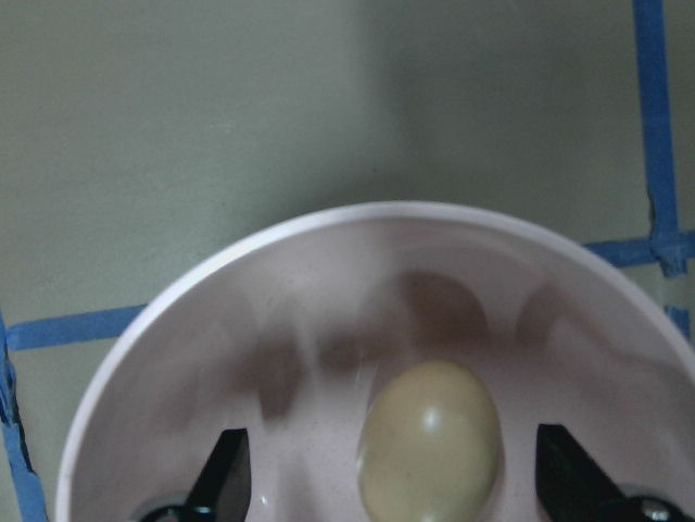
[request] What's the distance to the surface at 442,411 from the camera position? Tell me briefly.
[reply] 5.6 inches.
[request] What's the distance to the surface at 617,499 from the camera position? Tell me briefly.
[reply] 4.3 inches.
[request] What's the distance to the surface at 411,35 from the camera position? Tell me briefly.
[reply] 6.5 inches.
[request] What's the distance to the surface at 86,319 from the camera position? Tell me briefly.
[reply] 6.9 inches.
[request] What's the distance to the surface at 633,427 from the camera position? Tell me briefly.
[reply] 5.1 inches.
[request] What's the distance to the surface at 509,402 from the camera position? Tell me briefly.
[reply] 6.5 inches.
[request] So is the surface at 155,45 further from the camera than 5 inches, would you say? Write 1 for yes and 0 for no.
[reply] 1
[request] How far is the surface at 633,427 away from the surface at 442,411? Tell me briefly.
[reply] It's about 1.9 inches.
